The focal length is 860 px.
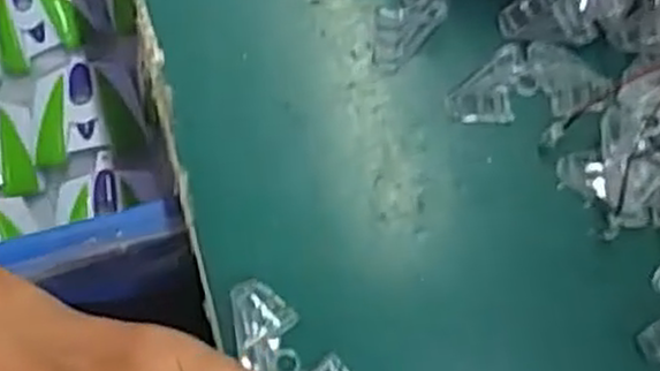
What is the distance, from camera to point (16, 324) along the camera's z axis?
284mm

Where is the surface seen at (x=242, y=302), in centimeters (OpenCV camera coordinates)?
(-3.3, 4.4, 32.9)

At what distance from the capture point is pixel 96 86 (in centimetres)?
72.7

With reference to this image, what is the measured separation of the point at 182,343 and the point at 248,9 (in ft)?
0.498

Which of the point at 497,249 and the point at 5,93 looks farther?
the point at 5,93

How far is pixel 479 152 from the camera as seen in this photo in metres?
0.348

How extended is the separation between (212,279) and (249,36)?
10.3cm

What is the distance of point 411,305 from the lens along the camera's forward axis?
338mm

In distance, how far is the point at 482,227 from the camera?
1.125ft

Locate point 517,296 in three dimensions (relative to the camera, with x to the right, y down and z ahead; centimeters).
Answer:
(7.2, 4.3, 33.7)

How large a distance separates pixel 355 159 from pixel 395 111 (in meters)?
0.027

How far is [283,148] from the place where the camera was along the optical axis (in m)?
0.344

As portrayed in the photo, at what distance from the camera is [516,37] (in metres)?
0.356

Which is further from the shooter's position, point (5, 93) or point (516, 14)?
point (5, 93)

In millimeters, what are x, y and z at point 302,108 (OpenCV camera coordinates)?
(-11, -31, 349)

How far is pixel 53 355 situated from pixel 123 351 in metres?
0.023

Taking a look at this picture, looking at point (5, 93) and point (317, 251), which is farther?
point (5, 93)

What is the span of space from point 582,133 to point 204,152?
15.2 centimetres

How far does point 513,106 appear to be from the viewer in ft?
1.156

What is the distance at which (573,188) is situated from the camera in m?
0.345

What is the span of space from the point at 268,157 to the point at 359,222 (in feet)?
0.146
